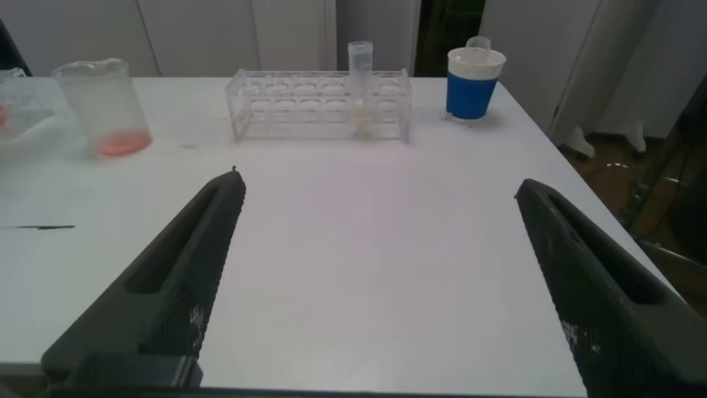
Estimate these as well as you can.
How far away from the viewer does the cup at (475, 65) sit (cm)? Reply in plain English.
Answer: In this image, the depth of the cup at (475, 65) is roughly 47.3 cm.
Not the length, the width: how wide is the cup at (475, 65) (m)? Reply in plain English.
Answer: The cup at (475, 65) has a width of 0.069 m.
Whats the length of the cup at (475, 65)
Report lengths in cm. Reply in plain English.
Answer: The true length of the cup at (475, 65), not its pixel size, is 11.7 cm.
